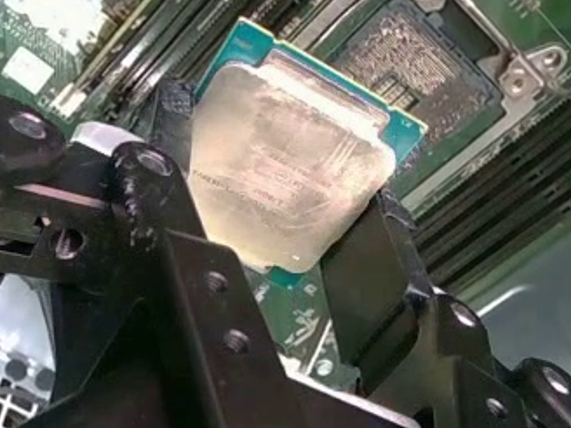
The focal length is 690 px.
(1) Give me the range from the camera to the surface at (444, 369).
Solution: 10.2 cm
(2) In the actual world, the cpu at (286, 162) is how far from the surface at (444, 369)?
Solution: 5.8 cm
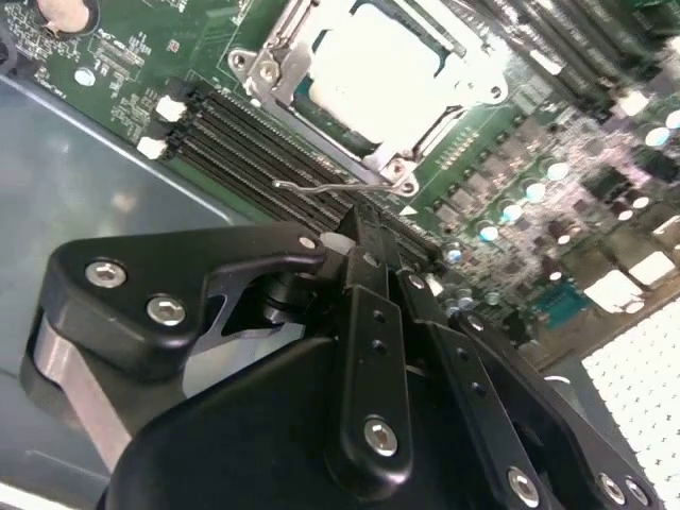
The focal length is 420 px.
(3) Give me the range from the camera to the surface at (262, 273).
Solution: 9.8 cm
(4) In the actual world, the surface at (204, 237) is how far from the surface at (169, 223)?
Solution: 12.6 cm
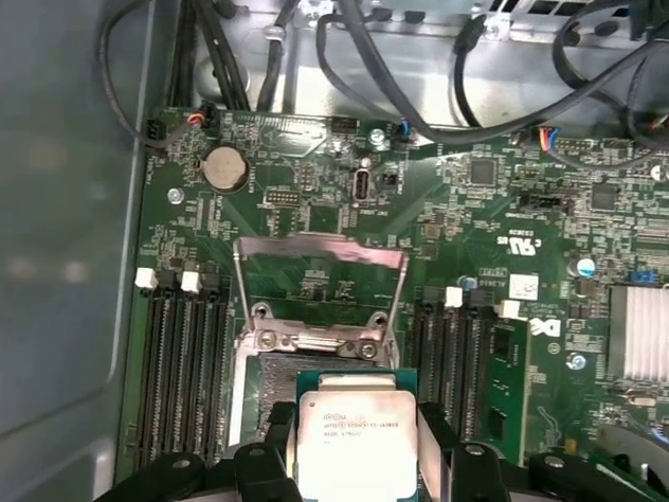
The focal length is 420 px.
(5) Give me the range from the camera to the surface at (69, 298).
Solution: 15.6 cm
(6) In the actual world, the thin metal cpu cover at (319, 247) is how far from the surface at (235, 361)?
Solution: 6.6 cm
